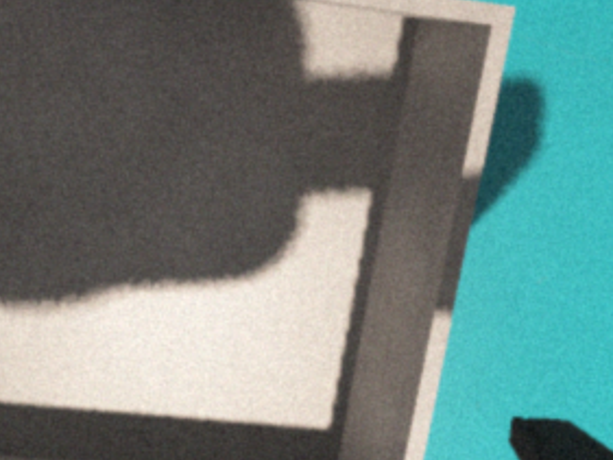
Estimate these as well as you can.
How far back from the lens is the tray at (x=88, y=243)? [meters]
0.16 meters.
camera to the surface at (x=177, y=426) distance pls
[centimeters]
17 centimeters.
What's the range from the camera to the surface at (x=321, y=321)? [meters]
0.18 meters.
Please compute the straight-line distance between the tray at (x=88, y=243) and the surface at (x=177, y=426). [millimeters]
39 millimeters.
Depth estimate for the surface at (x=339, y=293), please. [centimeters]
17 centimeters.
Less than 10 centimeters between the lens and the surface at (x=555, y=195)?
Nope.
